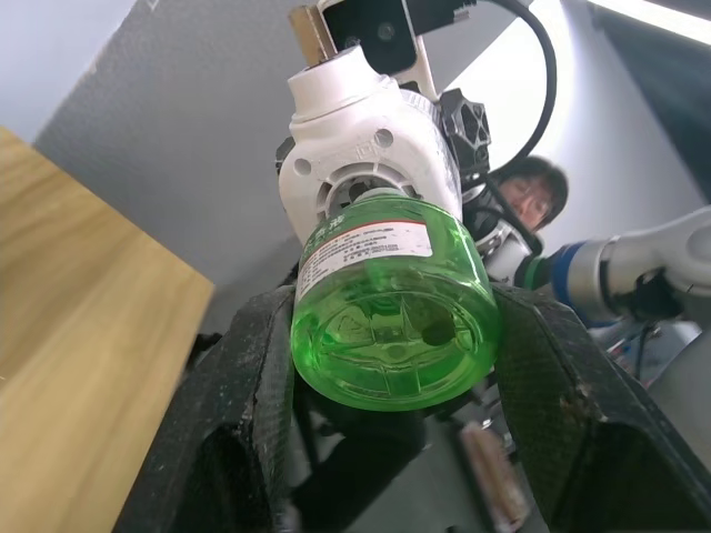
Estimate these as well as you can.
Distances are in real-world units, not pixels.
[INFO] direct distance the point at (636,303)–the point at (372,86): 9.3 in
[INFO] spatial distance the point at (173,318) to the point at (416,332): 16.0 in
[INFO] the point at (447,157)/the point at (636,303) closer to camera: The point at (447,157)
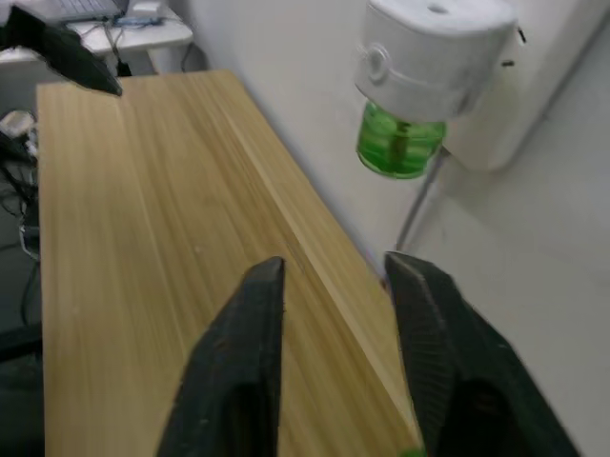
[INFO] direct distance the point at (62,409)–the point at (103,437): 1.5 in
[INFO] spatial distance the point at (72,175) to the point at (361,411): 15.7 in
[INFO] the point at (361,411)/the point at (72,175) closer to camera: The point at (361,411)
